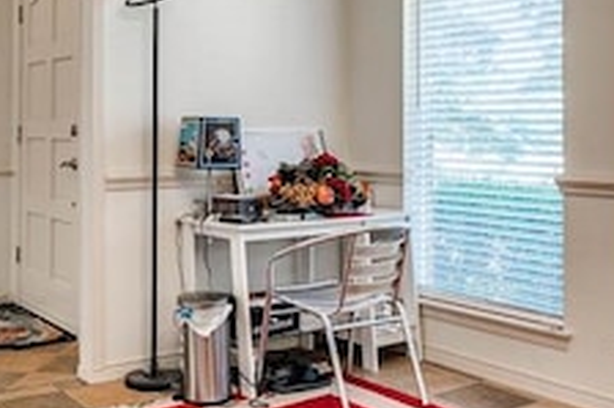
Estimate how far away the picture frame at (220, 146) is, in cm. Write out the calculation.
Edges: (220, 116), (220, 170)
Real span ≈ 26.1 cm
Span in the image = 170 - 116 = 54 px
Focal length ≈ 850 px
Distance from the camera = focal length * real span / span in the image = 850 * 26.1 / 54 = 410.8 cm
